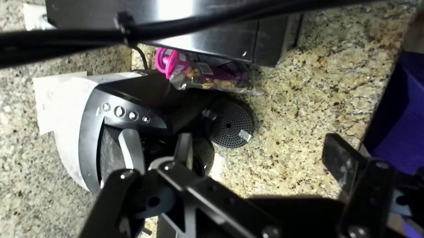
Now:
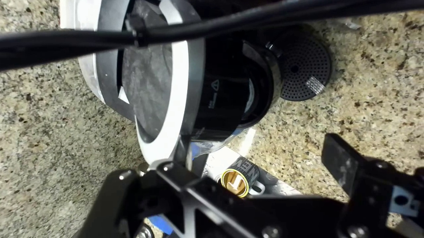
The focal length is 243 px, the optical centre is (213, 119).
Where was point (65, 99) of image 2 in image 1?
[49, 184]
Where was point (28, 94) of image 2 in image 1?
[20, 191]
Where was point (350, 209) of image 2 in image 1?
on the gripper
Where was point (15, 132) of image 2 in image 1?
[11, 225]
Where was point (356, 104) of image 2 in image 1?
[277, 143]
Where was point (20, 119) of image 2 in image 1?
[14, 213]
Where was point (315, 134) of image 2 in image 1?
[255, 167]
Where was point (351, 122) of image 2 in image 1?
[277, 155]
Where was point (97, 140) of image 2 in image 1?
[80, 209]
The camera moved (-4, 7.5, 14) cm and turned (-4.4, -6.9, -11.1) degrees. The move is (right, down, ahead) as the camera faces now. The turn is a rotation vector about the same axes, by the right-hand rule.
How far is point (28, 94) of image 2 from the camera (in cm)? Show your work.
In image 1: (20, 191)
Lens distortion: small
Without the rotation = (20, 191) rotated by (4.4, 6.9, 11.1) degrees = (58, 134)
Shift in y = 134 − 94 = 40 px
Pixels from centre = 134 − 119 = 15 px
Depth = (focal length × move down − pixels from centre × move ahead) ÷ shift = (243 × 7.5 − 15 × 14) ÷ 40 = (1822.5 − 210) ÷ 40 = 1612.5 ÷ 40 = 40.3 cm
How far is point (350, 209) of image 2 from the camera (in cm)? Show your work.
In image 1: it moves with the camera, so can't triangulate
Estimated depth ≈ 8.0 cm
